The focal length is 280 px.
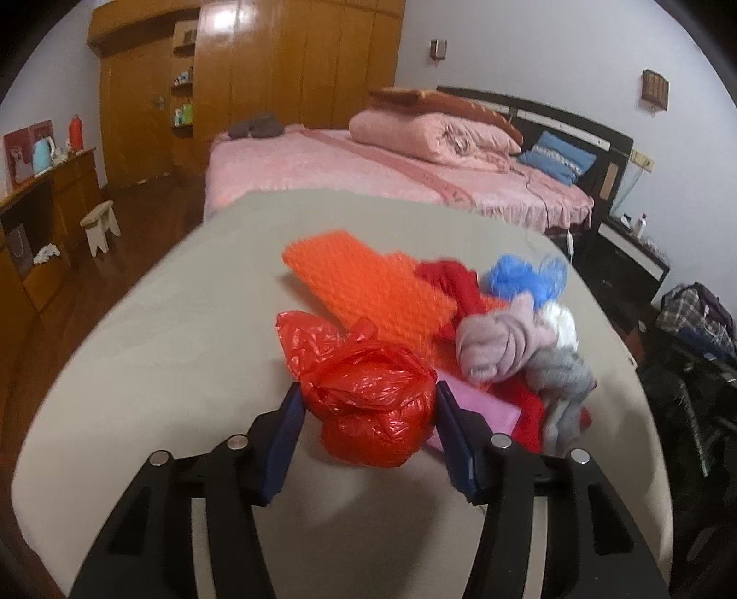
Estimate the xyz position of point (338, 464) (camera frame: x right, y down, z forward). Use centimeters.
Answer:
(-1.6, 8.1, 13.6)

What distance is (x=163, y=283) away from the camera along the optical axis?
22.8 cm

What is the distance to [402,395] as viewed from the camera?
0.339 ft

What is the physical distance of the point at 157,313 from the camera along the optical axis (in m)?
0.198

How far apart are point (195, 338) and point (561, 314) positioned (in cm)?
27.7

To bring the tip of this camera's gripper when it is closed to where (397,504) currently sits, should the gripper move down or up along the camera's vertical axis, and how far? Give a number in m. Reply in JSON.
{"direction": "down", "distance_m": 0.063}

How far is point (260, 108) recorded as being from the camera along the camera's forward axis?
2182mm

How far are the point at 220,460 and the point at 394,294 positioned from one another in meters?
0.163

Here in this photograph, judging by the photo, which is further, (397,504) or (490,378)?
(490,378)

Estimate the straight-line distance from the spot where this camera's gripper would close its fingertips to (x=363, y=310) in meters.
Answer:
0.072

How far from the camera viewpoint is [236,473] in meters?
0.060

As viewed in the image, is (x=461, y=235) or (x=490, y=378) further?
(x=461, y=235)

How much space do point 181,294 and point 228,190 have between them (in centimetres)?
48.5

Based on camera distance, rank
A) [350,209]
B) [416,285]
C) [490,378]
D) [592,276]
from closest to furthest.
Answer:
[490,378] → [416,285] → [350,209] → [592,276]

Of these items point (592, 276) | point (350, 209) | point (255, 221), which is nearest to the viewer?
point (255, 221)

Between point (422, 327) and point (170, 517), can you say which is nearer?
point (170, 517)

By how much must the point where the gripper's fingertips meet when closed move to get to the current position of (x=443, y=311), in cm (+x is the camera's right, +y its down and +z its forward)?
(5.2, -3.7, 6.0)

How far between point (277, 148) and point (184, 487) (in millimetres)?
1305

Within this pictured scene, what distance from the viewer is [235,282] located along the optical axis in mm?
241

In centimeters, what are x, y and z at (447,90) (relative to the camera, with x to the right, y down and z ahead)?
(75.3, -211.8, 197.2)

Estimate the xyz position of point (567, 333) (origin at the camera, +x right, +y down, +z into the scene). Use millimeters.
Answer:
(146, 14, 170)

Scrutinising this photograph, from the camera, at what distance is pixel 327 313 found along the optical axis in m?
0.224

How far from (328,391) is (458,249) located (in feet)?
0.941

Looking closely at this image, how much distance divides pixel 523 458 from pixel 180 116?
11.078 feet

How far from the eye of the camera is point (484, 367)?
150mm

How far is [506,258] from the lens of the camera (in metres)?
0.261

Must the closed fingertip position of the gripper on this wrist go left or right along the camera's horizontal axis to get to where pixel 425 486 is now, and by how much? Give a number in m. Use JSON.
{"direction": "right", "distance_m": 0.031}
